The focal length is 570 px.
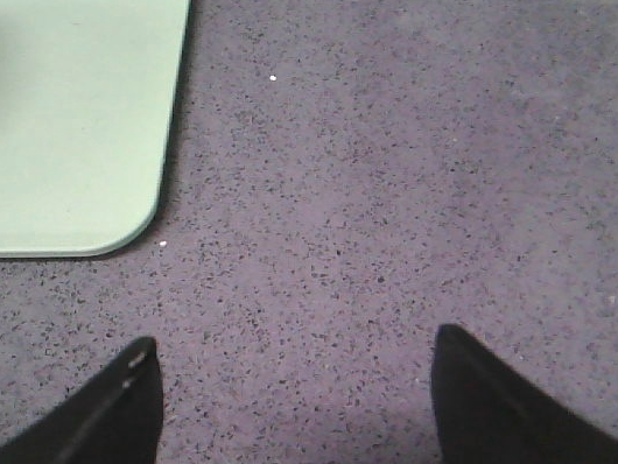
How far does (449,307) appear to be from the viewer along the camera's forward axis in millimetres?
289

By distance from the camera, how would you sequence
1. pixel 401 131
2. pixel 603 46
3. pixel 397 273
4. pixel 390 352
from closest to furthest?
pixel 390 352 → pixel 397 273 → pixel 401 131 → pixel 603 46

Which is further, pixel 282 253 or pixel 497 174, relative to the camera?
pixel 497 174

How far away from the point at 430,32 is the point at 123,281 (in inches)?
10.74

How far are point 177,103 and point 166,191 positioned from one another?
0.072m

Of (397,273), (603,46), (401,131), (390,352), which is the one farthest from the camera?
(603,46)

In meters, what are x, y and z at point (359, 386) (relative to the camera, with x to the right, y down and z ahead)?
(0.023, 0.071, 0.266)

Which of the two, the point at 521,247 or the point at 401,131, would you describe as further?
the point at 401,131

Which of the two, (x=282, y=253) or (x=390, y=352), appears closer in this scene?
(x=390, y=352)

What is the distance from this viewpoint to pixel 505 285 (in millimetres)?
296

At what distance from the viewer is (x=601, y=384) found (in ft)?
0.881

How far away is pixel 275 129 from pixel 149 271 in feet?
0.390

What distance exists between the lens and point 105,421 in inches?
3.27

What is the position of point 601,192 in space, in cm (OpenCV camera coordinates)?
(16.4, -2.2, 32.9)

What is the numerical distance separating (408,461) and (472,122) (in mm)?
207

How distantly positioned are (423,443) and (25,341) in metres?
0.191

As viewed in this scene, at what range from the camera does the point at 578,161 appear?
34.2cm

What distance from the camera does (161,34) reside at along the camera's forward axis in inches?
15.78

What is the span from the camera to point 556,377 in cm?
27.0

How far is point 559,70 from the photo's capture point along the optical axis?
38.7 cm

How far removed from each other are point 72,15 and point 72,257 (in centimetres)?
20.9

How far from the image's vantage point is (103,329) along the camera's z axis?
0.918 feet

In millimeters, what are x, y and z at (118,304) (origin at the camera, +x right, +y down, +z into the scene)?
(-96, 36, 287)
